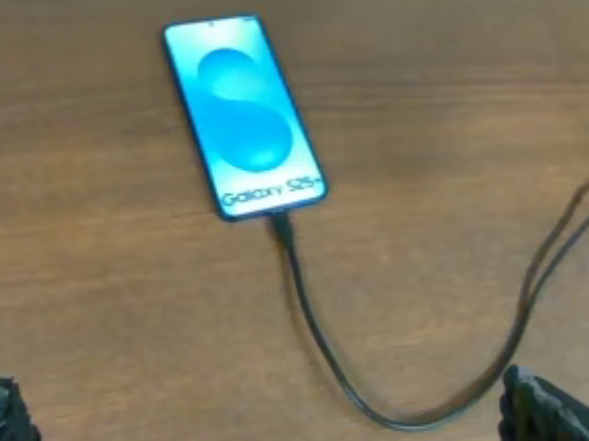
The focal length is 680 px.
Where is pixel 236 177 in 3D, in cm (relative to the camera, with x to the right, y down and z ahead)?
(-3.8, -2.8, 43.8)

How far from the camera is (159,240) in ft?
1.357

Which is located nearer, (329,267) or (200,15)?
(329,267)

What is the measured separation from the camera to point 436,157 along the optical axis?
1.627 feet

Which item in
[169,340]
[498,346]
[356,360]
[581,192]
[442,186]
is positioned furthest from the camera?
[581,192]

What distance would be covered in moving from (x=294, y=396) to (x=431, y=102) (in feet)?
0.823

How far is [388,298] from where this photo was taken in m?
0.438

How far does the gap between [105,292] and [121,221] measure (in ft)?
0.152

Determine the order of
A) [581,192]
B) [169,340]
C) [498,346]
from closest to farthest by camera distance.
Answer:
1. [169,340]
2. [498,346]
3. [581,192]

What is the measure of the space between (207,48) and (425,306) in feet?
0.765

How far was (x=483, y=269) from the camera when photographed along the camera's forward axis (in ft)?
1.529

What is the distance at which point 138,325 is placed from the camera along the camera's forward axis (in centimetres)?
38.8

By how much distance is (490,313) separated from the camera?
453 mm

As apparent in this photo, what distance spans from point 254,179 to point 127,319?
4.73 inches

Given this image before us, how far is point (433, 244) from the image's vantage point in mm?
464

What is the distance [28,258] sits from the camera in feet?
1.272

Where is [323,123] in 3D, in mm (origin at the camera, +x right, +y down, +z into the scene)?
(21, -70, 483)

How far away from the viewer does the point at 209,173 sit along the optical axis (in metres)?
0.435

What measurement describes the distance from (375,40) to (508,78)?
0.379 ft

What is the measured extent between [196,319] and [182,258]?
0.038 meters

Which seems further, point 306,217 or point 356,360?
point 306,217

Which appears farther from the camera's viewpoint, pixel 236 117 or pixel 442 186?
pixel 442 186

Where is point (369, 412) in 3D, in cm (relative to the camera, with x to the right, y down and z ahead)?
(4.2, 10.9, 39.3)
